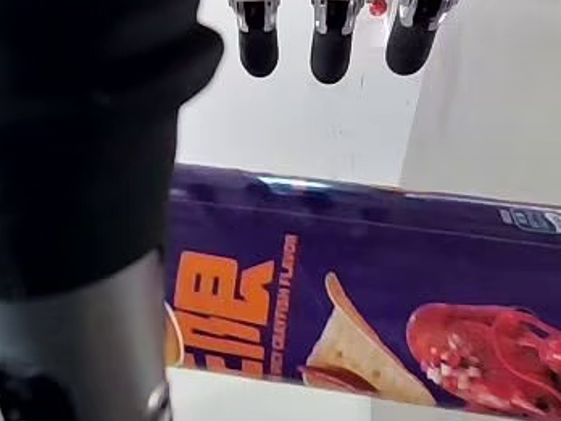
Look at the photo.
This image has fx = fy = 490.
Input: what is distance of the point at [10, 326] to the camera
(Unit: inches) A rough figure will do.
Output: 2 in.
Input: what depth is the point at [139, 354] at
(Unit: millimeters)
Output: 69 mm.
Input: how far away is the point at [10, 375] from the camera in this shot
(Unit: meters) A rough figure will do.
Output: 0.06 m.
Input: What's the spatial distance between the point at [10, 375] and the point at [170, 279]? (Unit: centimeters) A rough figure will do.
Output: 5 cm.
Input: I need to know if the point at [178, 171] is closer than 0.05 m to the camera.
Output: Nope.
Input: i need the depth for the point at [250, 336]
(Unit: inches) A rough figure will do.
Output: 4 in.
